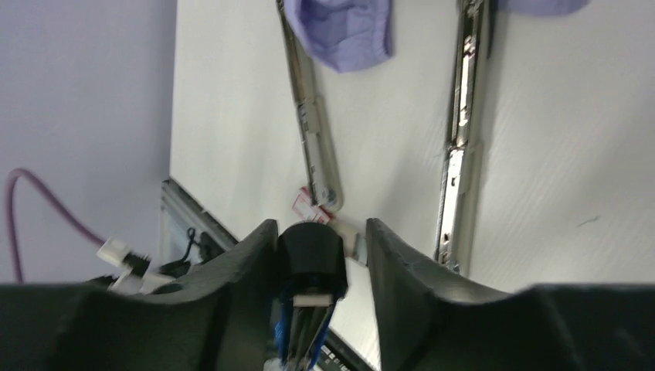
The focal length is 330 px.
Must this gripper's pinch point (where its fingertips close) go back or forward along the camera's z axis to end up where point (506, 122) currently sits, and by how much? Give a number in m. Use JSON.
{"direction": "forward", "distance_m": 0.146}

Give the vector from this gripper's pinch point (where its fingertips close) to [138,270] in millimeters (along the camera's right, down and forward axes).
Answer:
(-136, 45, 95)

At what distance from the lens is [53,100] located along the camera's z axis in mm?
614

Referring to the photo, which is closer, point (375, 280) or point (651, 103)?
point (375, 280)

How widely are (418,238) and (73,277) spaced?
837 millimetres

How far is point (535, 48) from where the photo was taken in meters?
0.272

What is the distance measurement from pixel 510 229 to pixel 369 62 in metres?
0.224

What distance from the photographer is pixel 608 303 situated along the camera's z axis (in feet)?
0.109

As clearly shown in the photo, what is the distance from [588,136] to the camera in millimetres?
259

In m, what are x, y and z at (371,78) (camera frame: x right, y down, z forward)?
(0.053, -0.124, 0.381)

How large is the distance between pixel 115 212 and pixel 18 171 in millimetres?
210

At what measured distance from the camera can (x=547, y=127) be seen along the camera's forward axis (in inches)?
10.87

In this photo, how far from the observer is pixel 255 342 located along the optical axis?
0.099m

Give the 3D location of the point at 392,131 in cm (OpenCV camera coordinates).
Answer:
(7.5, -6.2, 37.5)

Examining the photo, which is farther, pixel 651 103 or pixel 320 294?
pixel 651 103

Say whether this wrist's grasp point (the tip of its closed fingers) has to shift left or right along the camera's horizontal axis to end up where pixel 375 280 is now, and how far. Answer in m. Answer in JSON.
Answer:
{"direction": "right", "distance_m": 0.021}

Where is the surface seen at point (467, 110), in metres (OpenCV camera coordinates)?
(0.125, -0.067, 0.293)

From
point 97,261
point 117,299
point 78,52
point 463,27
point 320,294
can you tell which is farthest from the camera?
point 97,261

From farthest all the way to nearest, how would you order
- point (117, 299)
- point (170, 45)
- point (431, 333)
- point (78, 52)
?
point (170, 45), point (78, 52), point (431, 333), point (117, 299)

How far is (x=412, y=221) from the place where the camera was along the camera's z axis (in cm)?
37.7

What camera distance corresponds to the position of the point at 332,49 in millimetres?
394

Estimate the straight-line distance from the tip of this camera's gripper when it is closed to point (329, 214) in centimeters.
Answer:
30.9

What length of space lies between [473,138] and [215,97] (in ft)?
1.539

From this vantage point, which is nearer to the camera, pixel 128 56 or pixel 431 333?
pixel 431 333

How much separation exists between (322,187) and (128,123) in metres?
0.540

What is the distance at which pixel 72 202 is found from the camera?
717 millimetres

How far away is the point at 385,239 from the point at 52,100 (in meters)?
0.748
